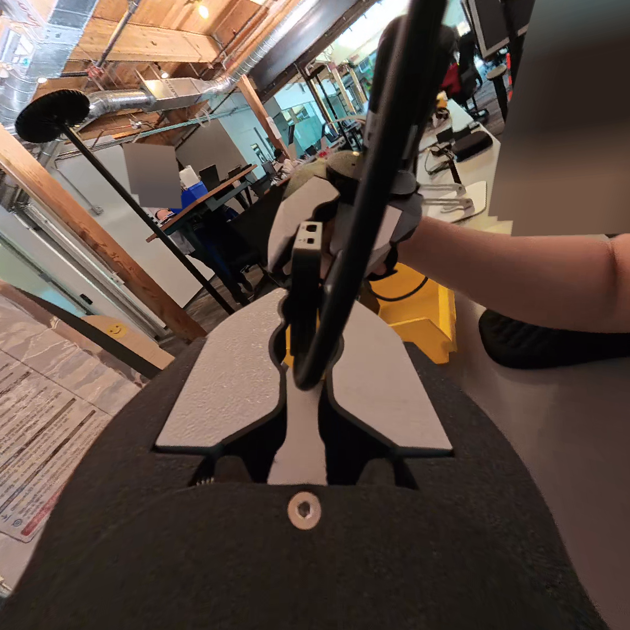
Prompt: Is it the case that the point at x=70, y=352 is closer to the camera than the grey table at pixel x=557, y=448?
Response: nope

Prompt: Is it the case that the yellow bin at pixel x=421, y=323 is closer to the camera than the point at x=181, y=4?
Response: yep

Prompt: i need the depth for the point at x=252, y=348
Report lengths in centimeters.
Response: 9.0 cm

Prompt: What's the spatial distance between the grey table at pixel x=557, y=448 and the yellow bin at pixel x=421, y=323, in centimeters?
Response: 17.8 cm

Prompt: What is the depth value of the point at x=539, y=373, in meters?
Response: 0.347 m

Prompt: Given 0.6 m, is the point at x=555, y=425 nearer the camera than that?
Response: yep

